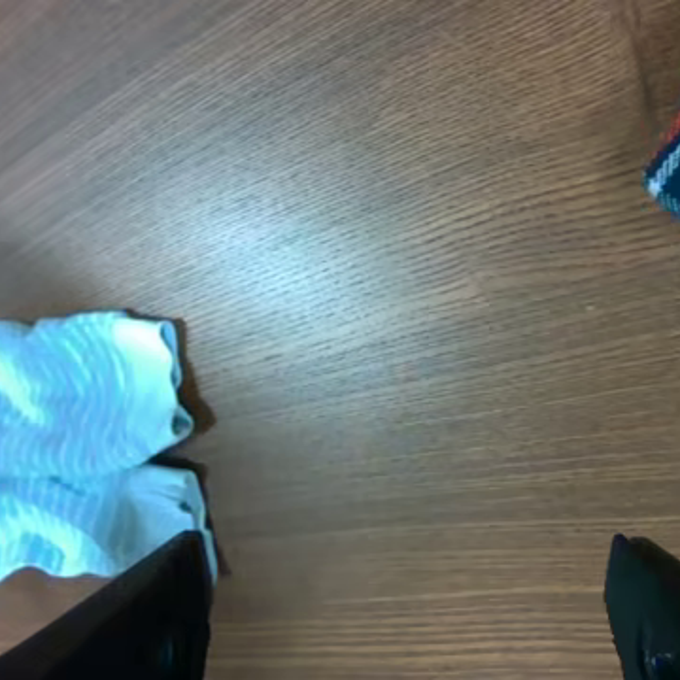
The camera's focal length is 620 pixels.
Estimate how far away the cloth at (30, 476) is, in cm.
37.4
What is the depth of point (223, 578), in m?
0.33
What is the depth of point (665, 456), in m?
0.22
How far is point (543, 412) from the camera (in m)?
0.24
